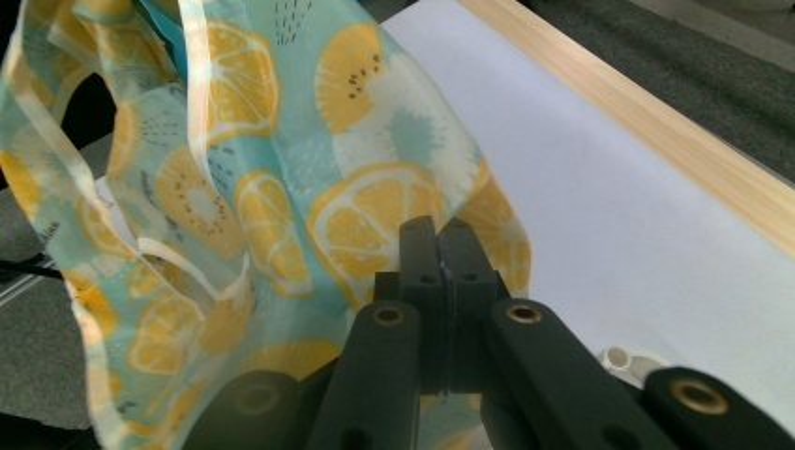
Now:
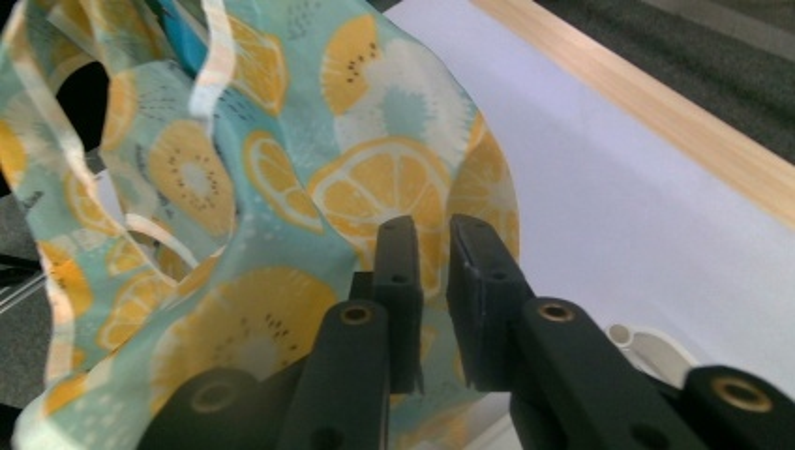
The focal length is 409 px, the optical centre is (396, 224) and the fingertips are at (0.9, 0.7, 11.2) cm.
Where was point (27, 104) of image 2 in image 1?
[33, 135]
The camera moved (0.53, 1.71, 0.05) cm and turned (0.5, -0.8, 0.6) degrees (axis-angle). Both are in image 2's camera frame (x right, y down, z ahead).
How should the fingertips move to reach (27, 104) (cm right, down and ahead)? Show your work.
Match in image 1: (33, 135)
Lens distortion: small
Without the rotation = (33, 135) rotated by (-0.5, 0.8, -0.6) degrees = (43, 144)
Shift in y = 144 - 104 = 40 px
Pixels from centre = 144 - 224 = -80 px
Depth = (focal length * move down - pixels from centre * move ahead) / shift = (409 * 1.71 - (-80) * 0.05) / 40 = (699.39 - (-4)) / 40 = 703.39 / 40 = 17.6 cm
Right of the camera ~ -16.1 cm
Down from the camera ~ -5.2 cm
From the fingertips = (right, down, depth) - fingertips = (-16.1, -5.2, 17.6) - (0.9, 0.7, 11.2) = (-17.0, -5.9, 6.4) cm
Would the fingertips close on that exact spot? no
